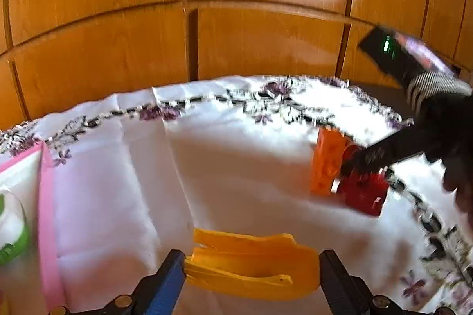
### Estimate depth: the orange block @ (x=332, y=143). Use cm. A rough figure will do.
19

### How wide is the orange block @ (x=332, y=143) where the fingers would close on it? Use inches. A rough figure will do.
1

